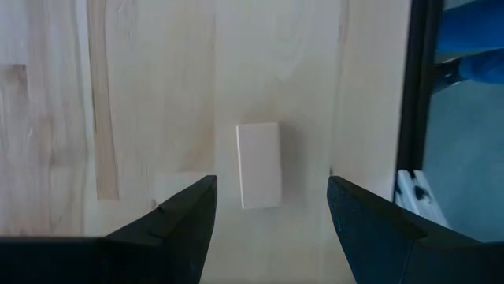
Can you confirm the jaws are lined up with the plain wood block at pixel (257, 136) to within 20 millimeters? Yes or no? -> Yes
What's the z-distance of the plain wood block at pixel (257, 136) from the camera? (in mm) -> ~184 millimeters
